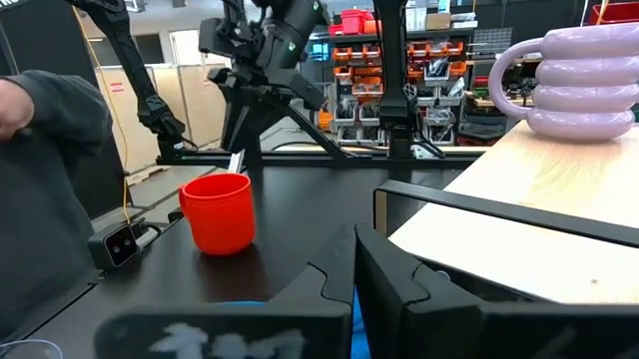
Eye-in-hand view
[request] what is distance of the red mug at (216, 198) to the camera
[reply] Roughly 38.8 cm from the viewpoint.
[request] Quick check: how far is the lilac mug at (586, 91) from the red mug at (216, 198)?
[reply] The distance is about 40.1 cm.
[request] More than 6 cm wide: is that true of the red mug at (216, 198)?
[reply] yes
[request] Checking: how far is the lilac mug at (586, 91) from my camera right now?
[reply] 30.0 cm or so.
